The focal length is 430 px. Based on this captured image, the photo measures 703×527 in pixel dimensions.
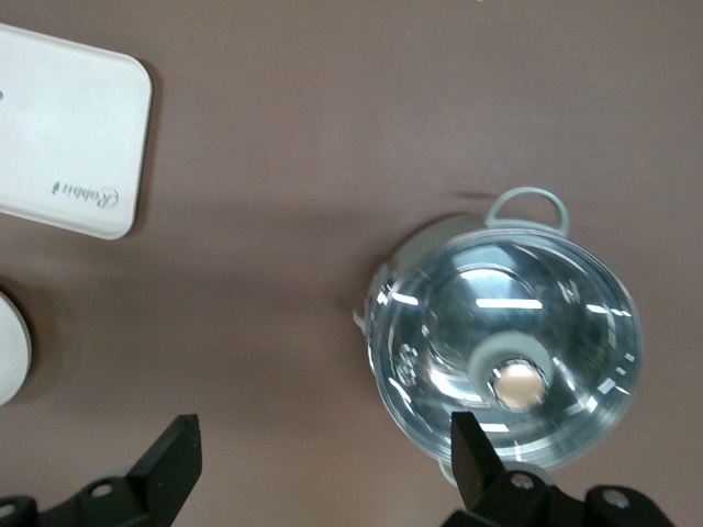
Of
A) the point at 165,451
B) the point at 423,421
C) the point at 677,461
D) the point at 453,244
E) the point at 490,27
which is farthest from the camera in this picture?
the point at 677,461

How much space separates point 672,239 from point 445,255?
0.293 m

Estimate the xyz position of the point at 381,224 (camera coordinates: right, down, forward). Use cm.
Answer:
(3.3, -4.8, 50.6)

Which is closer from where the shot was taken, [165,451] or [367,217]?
[165,451]

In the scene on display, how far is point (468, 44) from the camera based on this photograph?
18.06 inches

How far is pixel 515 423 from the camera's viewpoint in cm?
44.4

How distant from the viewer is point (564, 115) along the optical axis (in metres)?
0.465

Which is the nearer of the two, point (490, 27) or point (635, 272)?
point (490, 27)

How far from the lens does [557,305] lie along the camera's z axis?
17.99 inches

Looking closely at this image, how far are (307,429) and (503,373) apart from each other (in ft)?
1.052

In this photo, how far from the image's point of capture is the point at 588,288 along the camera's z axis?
398mm

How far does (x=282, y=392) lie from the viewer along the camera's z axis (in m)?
0.561

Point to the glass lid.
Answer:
(515, 329)

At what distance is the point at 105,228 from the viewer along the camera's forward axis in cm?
53.2

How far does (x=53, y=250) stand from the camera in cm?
54.9

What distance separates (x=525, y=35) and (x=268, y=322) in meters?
0.443

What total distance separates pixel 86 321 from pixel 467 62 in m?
0.577

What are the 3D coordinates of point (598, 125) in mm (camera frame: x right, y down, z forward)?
(268, -154, 464)
